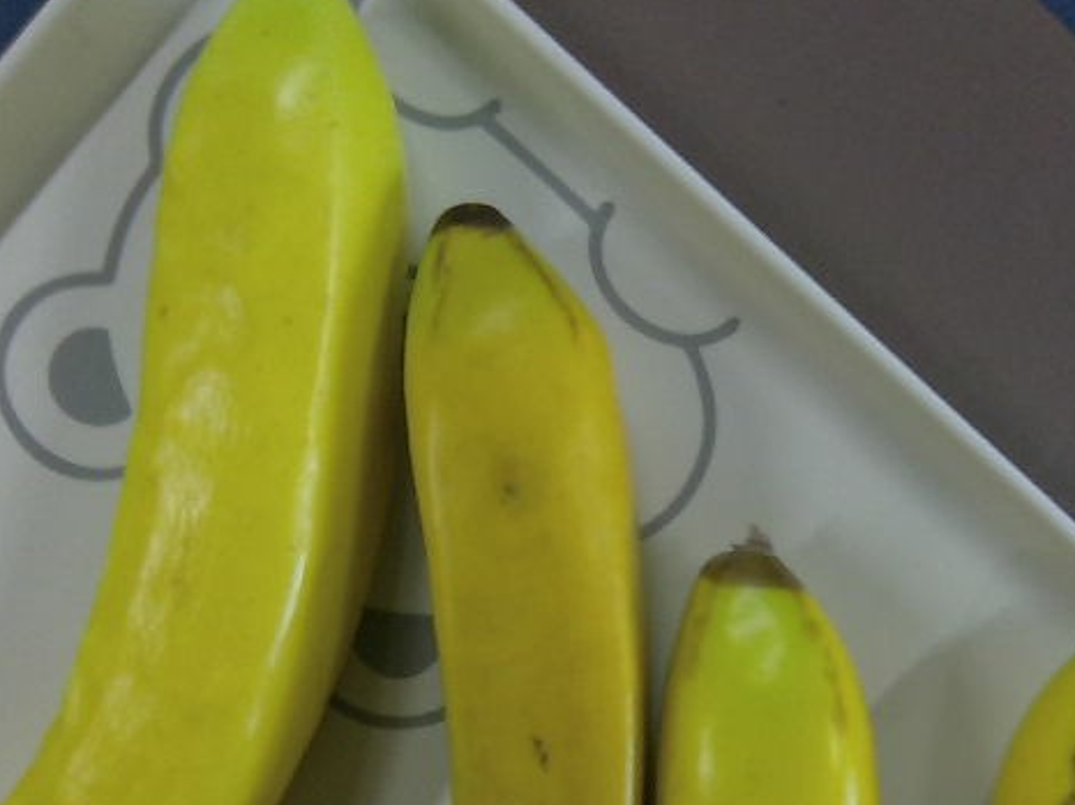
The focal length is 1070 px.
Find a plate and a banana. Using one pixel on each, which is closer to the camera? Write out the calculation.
Plate: at (914, 499), depth ≈ 19.1 cm
Banana: at (520, 637), depth ≈ 15.7 cm
Compare the depths: 15.7 < 19.1
Answer: banana
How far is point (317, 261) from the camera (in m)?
0.155
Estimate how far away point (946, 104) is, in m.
0.187
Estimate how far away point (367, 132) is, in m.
0.158
